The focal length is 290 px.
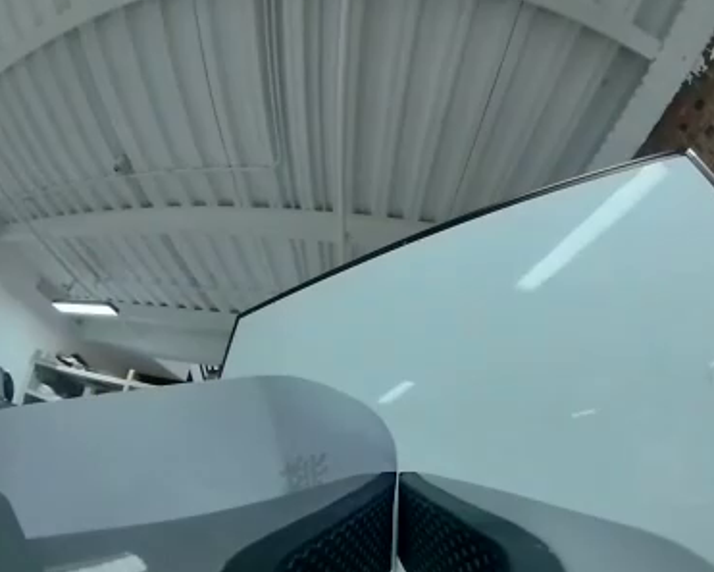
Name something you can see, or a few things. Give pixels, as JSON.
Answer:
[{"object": "white paper sheet", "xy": [164, 445]}]

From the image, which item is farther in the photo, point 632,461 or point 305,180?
point 305,180

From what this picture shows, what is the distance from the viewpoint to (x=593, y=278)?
29.6 centimetres

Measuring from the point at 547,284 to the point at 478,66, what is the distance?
1380 millimetres

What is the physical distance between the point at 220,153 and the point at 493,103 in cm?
155.6

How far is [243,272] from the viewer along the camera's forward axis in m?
2.606

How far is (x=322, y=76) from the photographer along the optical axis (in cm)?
133.6

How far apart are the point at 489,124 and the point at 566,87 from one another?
43.9cm

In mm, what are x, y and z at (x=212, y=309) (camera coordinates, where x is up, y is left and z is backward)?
(-229, 1657, -3222)

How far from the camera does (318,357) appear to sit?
0.546 m

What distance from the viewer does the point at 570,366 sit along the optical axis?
0.262m

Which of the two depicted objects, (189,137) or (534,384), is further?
(189,137)

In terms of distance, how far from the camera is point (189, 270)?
104.36 inches

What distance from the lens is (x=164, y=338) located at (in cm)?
325.9

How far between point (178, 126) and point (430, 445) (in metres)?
2.062

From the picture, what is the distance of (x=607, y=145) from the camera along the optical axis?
1.095 metres

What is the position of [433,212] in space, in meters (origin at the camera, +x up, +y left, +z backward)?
(0.501, -0.506, -1.911)

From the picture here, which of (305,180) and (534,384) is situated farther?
(305,180)
